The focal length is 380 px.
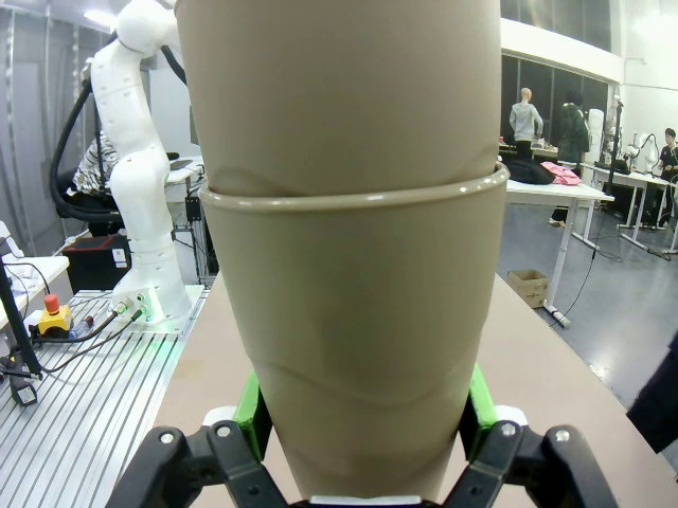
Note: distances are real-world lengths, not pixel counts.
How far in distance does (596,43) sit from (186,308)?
7.31 metres

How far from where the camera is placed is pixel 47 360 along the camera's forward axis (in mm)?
674

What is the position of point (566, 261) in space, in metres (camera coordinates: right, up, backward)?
(2.161, 0.069, -3.196)

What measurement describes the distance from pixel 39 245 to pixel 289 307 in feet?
14.39

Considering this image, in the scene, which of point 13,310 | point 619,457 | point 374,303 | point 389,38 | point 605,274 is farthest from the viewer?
point 605,274

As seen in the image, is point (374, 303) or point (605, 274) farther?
point (605, 274)

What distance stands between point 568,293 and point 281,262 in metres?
3.12

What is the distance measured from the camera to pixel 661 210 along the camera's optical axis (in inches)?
163.03

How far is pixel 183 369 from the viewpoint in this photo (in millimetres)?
498

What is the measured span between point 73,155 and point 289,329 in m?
4.72

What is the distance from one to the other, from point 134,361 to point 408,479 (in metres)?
0.77

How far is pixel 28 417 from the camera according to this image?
1.694 ft

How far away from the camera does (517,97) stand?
5417 millimetres

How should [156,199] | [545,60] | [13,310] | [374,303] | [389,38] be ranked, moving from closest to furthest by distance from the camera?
[389,38] < [374,303] < [13,310] < [156,199] < [545,60]

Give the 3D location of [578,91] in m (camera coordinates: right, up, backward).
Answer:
(4.126, 3.055, -5.165)

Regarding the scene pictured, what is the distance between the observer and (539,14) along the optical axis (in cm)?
466.1

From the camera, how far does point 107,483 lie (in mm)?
436

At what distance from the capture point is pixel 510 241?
3673 millimetres

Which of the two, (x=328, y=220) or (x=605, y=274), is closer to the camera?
(x=328, y=220)

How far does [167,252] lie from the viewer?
32.49 inches

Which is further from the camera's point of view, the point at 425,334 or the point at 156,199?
the point at 156,199

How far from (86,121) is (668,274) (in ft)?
21.86

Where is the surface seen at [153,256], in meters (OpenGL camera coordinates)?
(-0.423, 0.028, -0.802)
